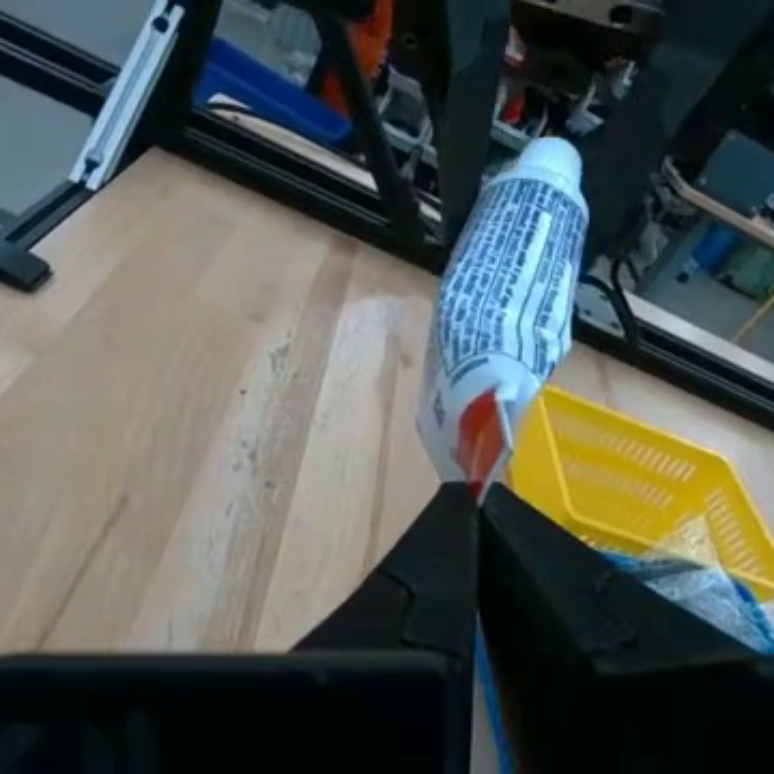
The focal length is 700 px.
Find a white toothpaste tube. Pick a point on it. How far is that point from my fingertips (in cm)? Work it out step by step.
Where the fingertips would meet: at (468, 511), depth ≈ 10.9 cm
White toothpaste tube: at (506, 304), depth ≈ 11.5 cm
Forward = object depth - fingertip depth = 11.5 - 10.9 = 0.6 cm
Right of the fingertips ≈ 0.7 cm
Down from the fingertips ≈ -3.3 cm
Straight-line distance = sqrt(forward^2 + right^2 + down^2) = sqrt(0.6^2 + 0.7^2 + (-3.3)^2) = 3.4 cm
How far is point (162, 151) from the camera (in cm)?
55.7
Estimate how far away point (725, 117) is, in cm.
17.8
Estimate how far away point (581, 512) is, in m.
0.438
